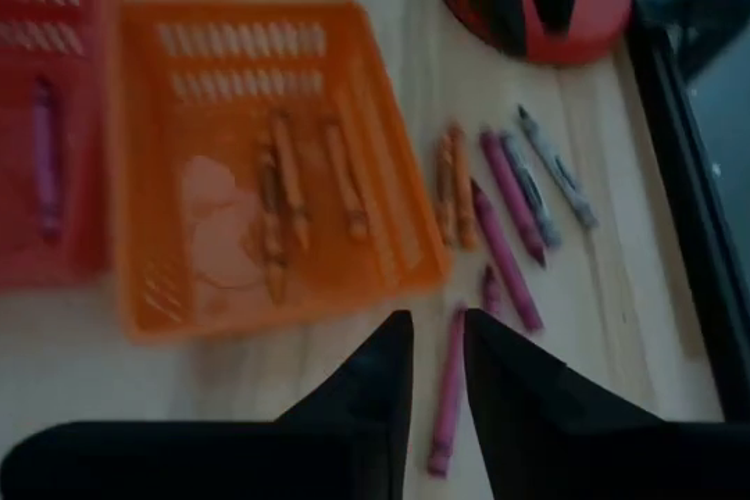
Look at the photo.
How far ahead of the fingertips, along the gripper's axis, is the maroon crayon at pixel (x=447, y=396)? Answer in millimetres. Number only.
72
sideways + vertical offset from gripper axis to the maroon crayon at pixel (x=447, y=396)
Answer in millimetres. Number only. Use signs: + is left and up.
-13, -77
What is the remaining forward travel for the fingers to reach the orange tray at pixel (x=361, y=209)? Answer in millimetres. Number only.
124
